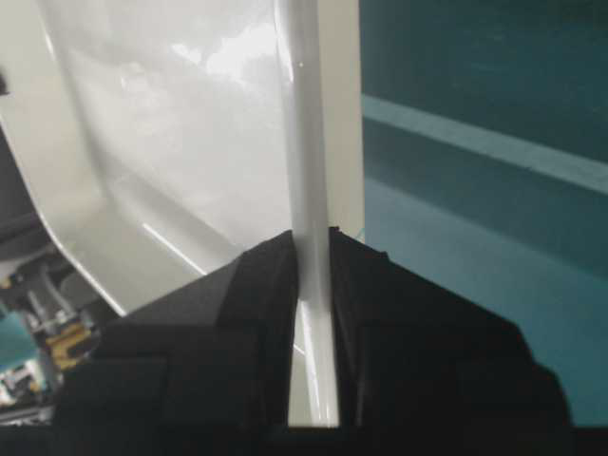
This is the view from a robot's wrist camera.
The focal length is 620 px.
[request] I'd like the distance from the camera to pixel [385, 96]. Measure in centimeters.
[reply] The camera is 29.2 cm from pixel [385, 96].
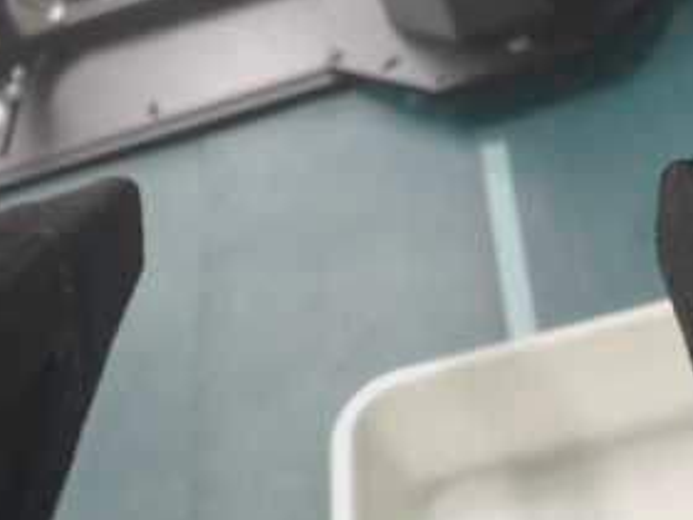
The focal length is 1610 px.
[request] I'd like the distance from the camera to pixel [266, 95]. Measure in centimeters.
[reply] The camera is 85.6 cm from pixel [266, 95].
